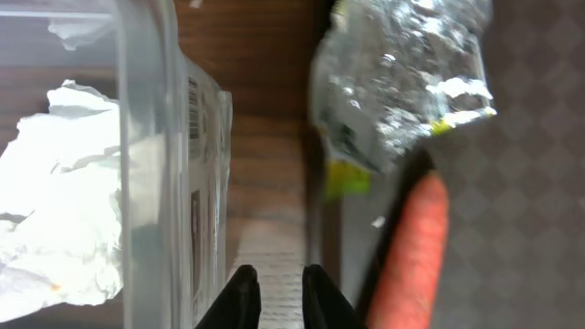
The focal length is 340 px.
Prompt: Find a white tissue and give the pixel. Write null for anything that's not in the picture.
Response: x=44, y=219

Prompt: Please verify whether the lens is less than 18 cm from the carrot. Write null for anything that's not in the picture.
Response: Yes

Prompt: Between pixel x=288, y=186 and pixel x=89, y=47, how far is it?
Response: 11.1 cm

